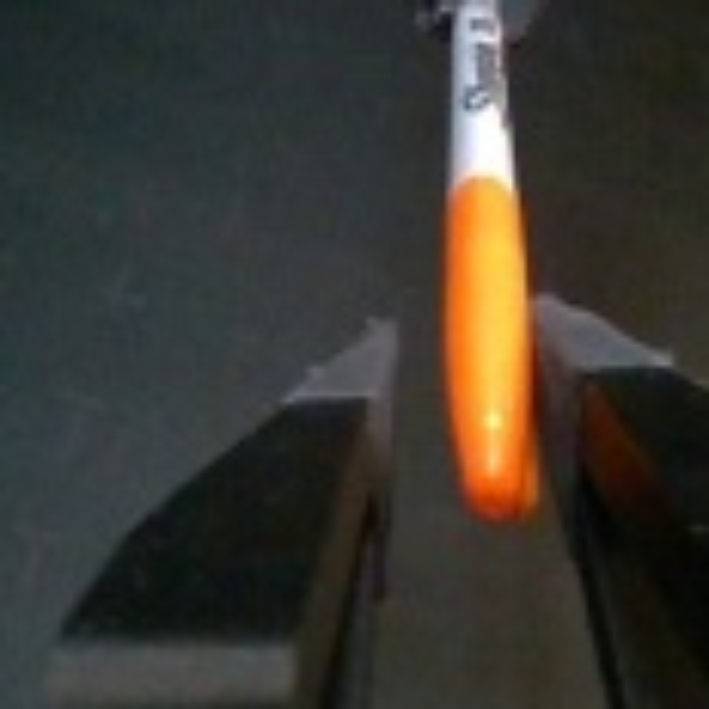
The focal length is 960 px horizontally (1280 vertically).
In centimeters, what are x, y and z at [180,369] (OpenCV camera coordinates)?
(-6.8, 0.4, 38.9)

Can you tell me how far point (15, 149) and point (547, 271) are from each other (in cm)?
24.3

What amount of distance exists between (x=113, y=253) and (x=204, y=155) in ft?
0.194

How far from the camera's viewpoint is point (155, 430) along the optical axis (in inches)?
14.73

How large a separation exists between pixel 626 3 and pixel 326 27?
0.650 ft

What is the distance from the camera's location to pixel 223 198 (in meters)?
0.432

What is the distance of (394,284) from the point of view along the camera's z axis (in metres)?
0.429

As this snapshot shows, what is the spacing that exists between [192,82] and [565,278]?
7.57 inches

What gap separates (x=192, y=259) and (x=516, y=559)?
6.43 inches

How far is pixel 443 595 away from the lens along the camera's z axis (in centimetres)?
36.7

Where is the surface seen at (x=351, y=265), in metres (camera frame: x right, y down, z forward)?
(-0.001, -0.030, 0.429)

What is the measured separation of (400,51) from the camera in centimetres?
50.3

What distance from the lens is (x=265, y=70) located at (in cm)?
47.5

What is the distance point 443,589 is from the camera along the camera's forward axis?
14.47 inches

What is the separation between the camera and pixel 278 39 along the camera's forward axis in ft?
1.600

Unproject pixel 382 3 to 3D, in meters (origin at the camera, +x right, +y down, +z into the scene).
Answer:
(0.015, -0.145, 0.519)

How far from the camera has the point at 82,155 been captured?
16.82 inches

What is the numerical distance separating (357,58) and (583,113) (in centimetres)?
12.7
